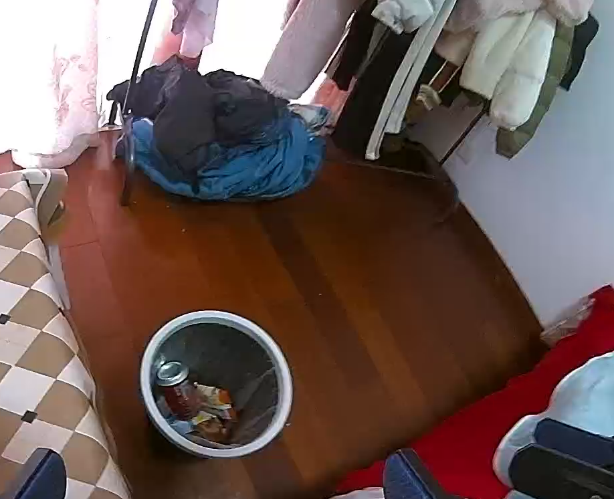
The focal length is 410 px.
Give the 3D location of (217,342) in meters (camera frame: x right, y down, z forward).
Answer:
(-0.165, 0.170, 0.727)

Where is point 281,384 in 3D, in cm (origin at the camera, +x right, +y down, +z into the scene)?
(-4.0, 22.6, 66.5)

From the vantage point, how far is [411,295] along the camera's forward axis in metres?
1.410

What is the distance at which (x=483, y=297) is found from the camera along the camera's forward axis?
165.6 cm

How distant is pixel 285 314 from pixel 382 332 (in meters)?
0.329

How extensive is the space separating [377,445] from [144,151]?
1.012m

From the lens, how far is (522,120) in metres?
1.113

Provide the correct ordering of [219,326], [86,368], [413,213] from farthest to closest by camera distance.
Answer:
[413,213] > [219,326] > [86,368]

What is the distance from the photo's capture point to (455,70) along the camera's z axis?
48.40 inches

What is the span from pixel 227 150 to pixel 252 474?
83.6 cm

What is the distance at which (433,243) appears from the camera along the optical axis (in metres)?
1.695

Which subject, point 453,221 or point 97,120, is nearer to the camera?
point 97,120

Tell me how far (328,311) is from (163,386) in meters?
0.621

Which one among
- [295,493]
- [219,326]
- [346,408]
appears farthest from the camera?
[346,408]

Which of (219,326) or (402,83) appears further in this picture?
(402,83)

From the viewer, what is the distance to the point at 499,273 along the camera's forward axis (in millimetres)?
1806

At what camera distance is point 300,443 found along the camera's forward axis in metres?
0.887

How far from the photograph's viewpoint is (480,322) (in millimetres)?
1536

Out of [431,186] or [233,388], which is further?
[431,186]

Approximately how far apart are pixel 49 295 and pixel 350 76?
1.421 m

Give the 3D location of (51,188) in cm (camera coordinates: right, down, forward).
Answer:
(-40.3, -11.7, 57.1)

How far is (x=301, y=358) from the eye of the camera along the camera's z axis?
3.411 feet

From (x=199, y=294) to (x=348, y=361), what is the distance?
447 millimetres
